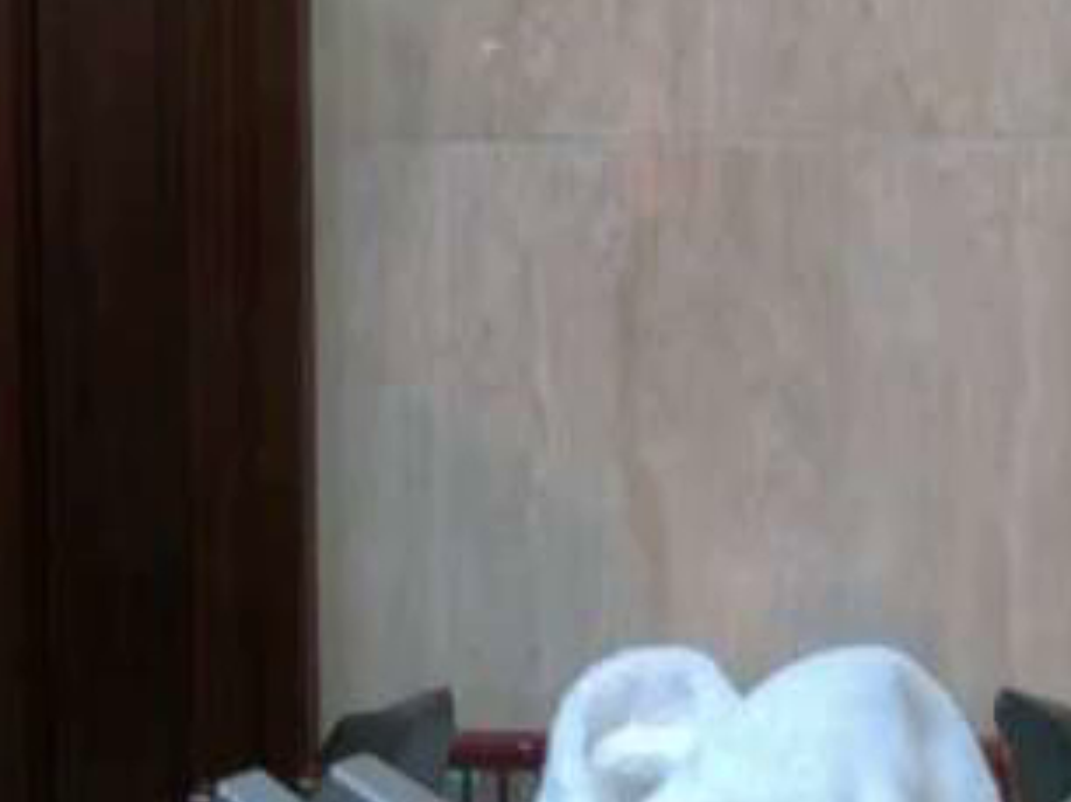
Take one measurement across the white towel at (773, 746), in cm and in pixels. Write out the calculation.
Real span ≈ 16.5 cm
Opposite edges: (552, 744), (979, 748)
Span in pixels = √((979 - 552)² + (748 - 744)²) = 427 px
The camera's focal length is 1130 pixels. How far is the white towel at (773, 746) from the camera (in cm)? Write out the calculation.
Depth = focal length · real span / span in pixels = 1130 · 16.5 / 427 = 43.7 cm
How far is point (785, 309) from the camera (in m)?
0.521
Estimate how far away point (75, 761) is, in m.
0.638
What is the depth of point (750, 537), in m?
0.523
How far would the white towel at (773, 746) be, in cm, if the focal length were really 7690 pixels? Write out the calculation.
Depth = focal length · real span / span in pixels = 7690 · 16.5 / 427 = 297.2 cm
